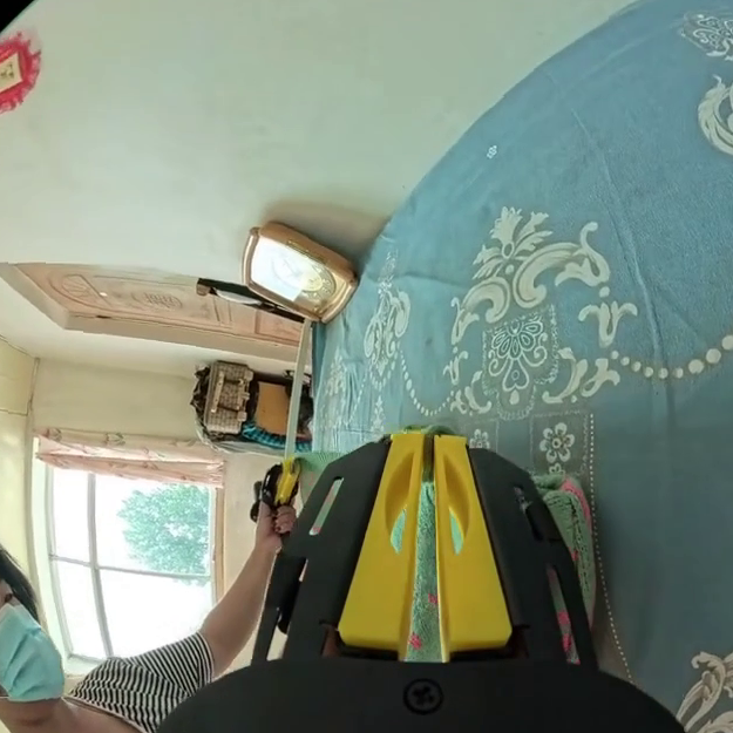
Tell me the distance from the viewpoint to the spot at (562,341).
24.9 centimetres

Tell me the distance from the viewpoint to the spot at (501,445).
29.0 centimetres

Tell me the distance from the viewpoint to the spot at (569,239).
25.8 centimetres

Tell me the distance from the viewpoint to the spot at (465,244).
42.9 centimetres

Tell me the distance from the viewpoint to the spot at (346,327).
94.2 centimetres

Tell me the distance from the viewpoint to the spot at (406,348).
54.3 centimetres

